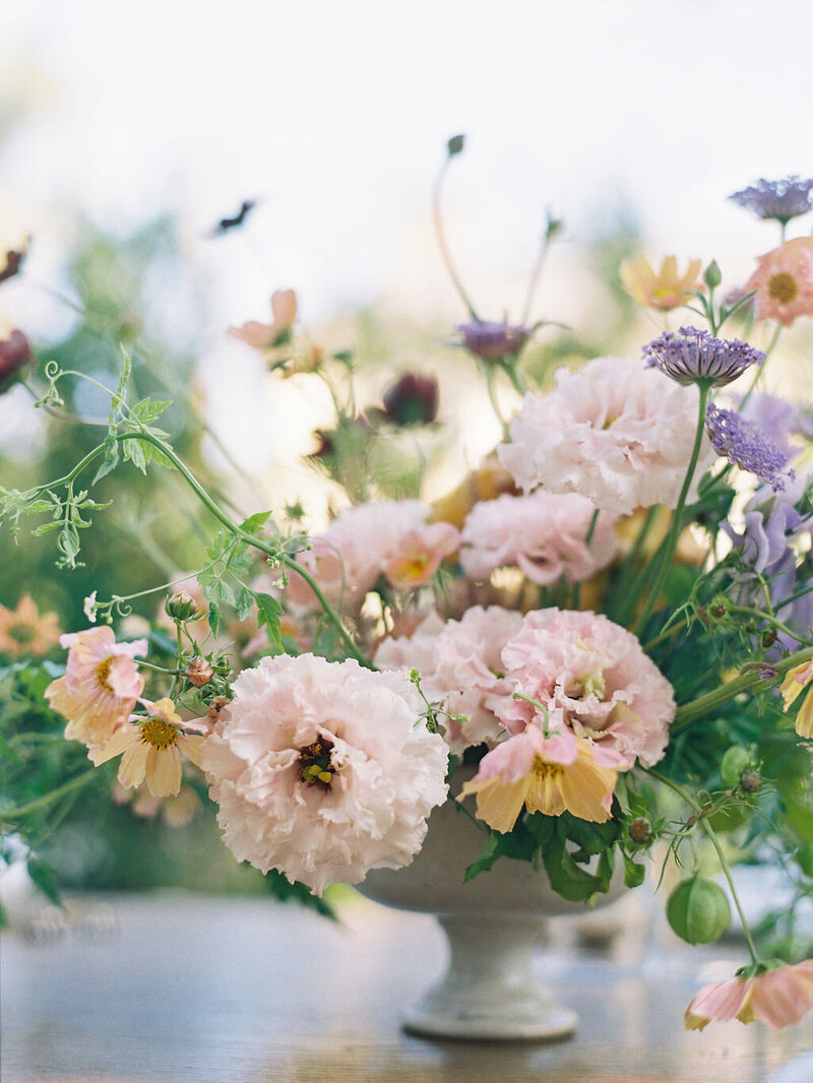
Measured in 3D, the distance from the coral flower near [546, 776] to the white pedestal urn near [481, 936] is 17.5 cm.
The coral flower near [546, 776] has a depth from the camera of 50.1 cm.
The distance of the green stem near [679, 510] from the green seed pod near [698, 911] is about 14.5 cm.
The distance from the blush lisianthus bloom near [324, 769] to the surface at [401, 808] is 2.9 cm.
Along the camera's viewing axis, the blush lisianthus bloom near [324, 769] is 50.6 cm out.
